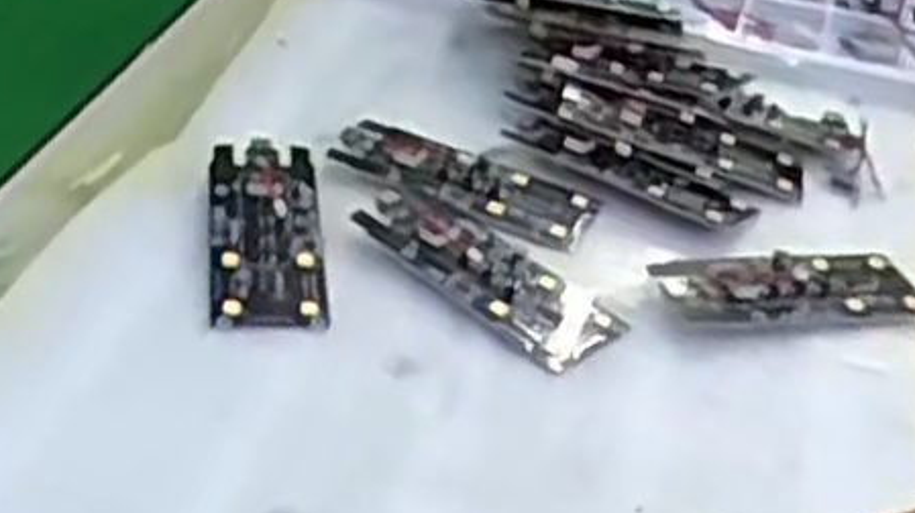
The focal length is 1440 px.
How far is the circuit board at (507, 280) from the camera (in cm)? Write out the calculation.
Opposite edges: (374, 200), (597, 351)
True size ≈ 9.2 cm
Size in pixels = √((597 - 374)² + (351 - 200)²) = 269 px
Depth = focal length × true size / size in pixels = 1440 × 9.2 / 269 = 49.2 cm
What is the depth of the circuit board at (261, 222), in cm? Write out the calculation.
Opposite edges: (265, 138), (268, 327)
True size ≈ 6.6 cm
Size in pixels = √((268 - 265)² + (327 - 138)²) = 189 px
Depth = focal length × true size / size in pixels = 1440 × 6.6 / 189 = 50.3 cm
